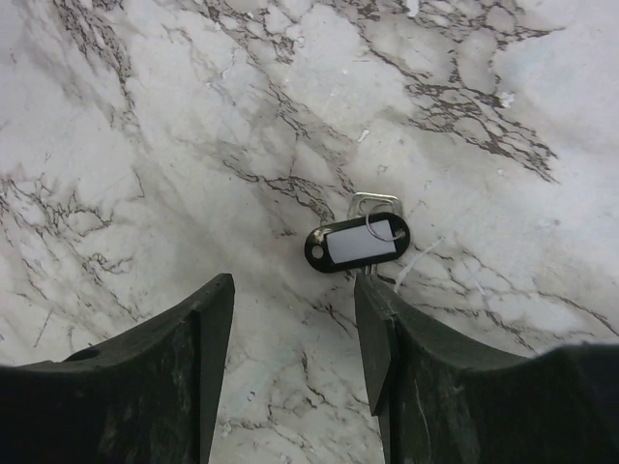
the black key tag at (374, 239) forward offset from the jaw tips along the approach axis - 1 inch
lateral correction for the black key tag at (374, 239) - Right
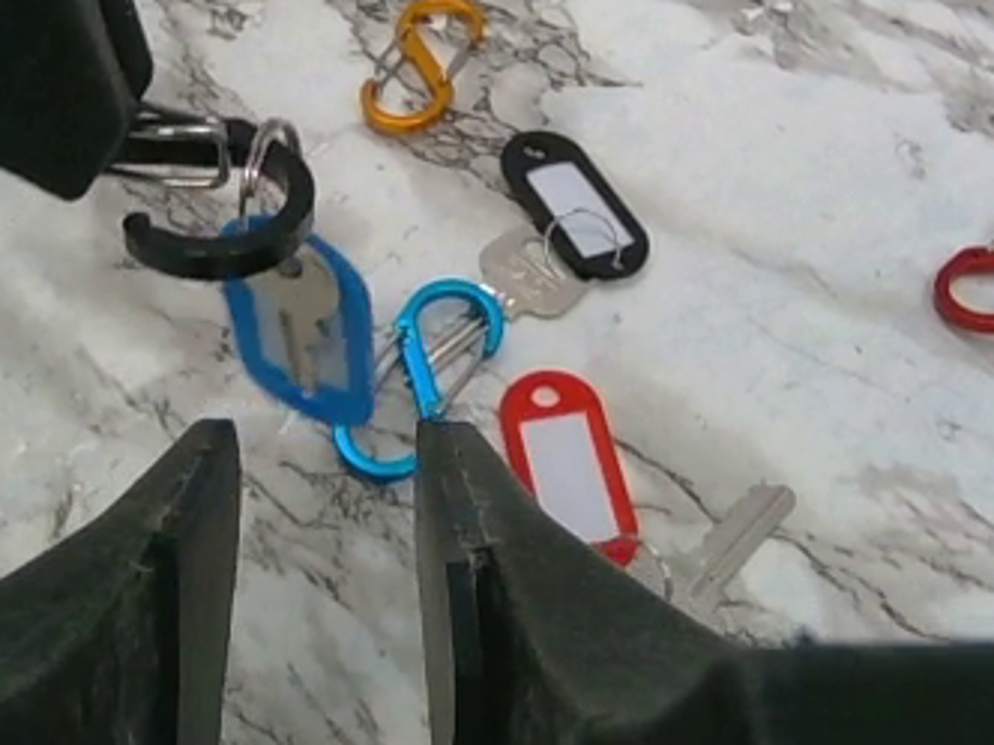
the black tag at (570, 201) forward offset from the jaw tips along the approach axis - 5 inches
lateral correction for the black hook at (190, 258) - Left
